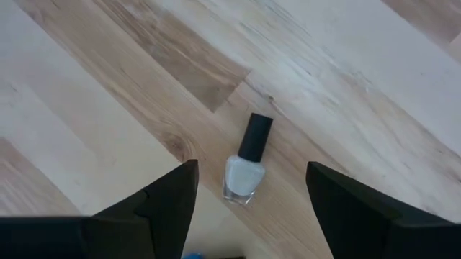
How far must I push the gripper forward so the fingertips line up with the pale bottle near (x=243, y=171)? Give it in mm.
39 mm
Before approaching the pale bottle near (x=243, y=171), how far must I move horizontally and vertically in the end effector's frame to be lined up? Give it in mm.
left: 2 mm, down: 23 mm
